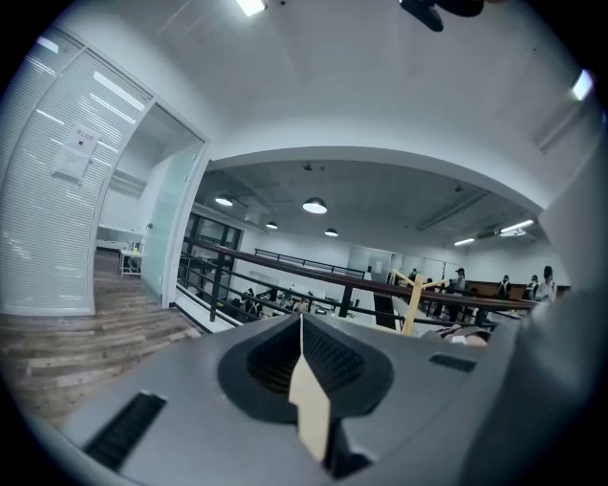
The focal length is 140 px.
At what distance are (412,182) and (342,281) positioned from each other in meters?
3.335

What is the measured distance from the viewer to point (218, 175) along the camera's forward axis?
12.203ft

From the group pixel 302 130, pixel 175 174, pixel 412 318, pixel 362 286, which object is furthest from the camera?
pixel 175 174

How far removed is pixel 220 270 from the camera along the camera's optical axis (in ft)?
4.602

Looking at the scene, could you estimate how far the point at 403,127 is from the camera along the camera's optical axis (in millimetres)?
962

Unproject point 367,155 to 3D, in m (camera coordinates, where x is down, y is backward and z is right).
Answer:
(-0.800, -1.134, 0.581)

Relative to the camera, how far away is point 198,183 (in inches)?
57.83

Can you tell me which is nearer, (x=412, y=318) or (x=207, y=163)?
(x=412, y=318)

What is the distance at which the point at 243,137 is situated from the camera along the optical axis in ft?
4.897

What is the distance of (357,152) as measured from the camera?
3.730ft

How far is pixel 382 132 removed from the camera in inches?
40.01

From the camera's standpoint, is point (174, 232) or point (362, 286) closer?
point (362, 286)

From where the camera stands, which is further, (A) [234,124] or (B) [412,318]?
(A) [234,124]

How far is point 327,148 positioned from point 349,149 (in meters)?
0.201

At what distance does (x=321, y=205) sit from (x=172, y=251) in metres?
2.491

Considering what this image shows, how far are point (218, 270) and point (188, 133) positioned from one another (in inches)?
67.86

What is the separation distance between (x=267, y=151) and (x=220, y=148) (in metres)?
0.855

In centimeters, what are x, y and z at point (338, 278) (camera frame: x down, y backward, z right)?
(27.3, -105.9, 26.6)

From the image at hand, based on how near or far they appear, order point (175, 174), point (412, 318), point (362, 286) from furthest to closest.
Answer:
point (175, 174), point (362, 286), point (412, 318)

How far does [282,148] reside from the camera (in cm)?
127.8

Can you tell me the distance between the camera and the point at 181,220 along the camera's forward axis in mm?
1369

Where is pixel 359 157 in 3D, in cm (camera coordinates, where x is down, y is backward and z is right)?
(-80.2, -118.3, 52.4)

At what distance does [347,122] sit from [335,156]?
1.221 ft
